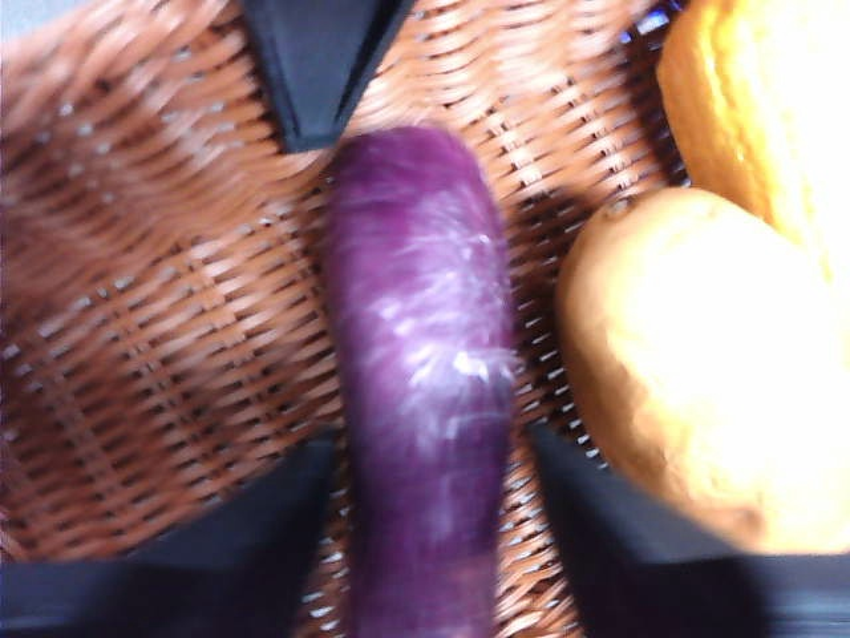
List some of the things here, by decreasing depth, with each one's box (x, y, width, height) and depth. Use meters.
- brown wicker basket: [0, 0, 684, 638]; 0.153 m
- yellow potato: [556, 189, 294, 364]; 0.121 m

